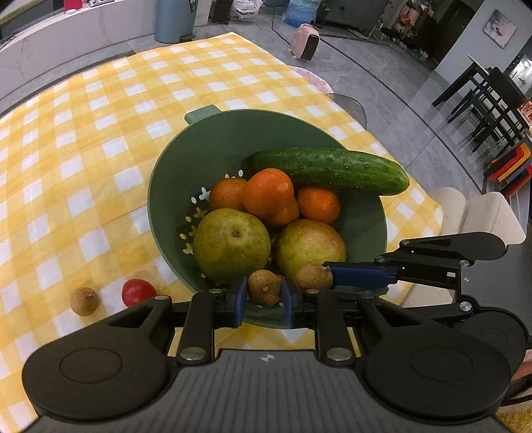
open gripper how much for the orange at 268,191 in mm? Number only.
Answer: 43
Which is the closer of the two, the red cherry tomato or the green bowl?
Answer: red cherry tomato
What depth does the camera see the orange at 268,191 at in mm? Number only.
Answer: 193
Estimate the distance from the camera to the cucumber. Report lengths in mm. Number only.
Answer: 206
